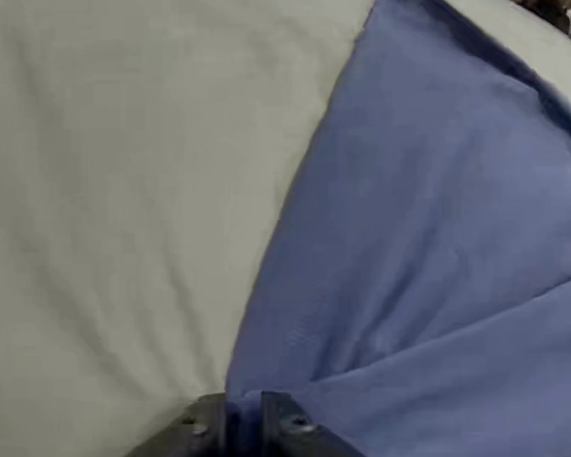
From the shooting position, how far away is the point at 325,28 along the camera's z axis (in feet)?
0.873

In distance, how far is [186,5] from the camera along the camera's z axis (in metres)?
0.229

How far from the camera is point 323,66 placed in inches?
8.91

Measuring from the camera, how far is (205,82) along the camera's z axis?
18.5 cm
